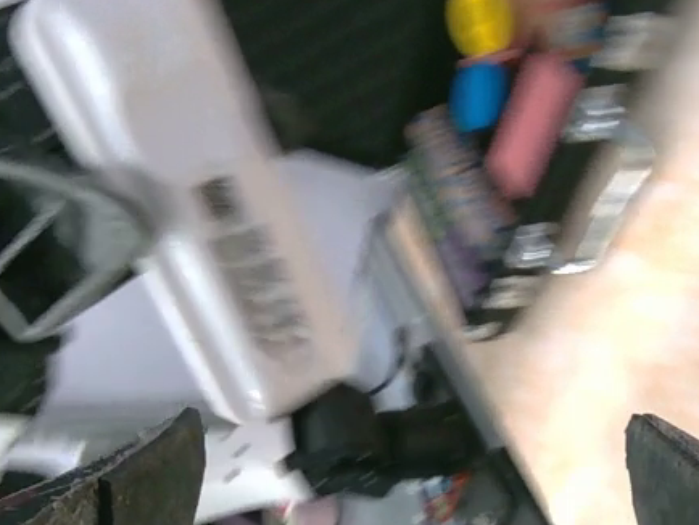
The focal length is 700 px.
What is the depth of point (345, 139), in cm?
64.1
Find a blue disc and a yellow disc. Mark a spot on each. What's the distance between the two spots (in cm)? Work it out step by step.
Blue disc: pixel (482, 79), depth: about 51.5 cm
Yellow disc: pixel (477, 2), depth: about 48.8 cm
Gap in the image plane: about 4.6 cm
Depth gap = 51.5 - 48.8 = 2.7 cm
Straight-line distance = sqrt(gap in the image plane^2 + depth gap^2) = sqrt(4.6^2 + 2.7^2) = 5.3 cm
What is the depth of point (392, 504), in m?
0.755
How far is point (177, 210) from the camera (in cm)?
19.0
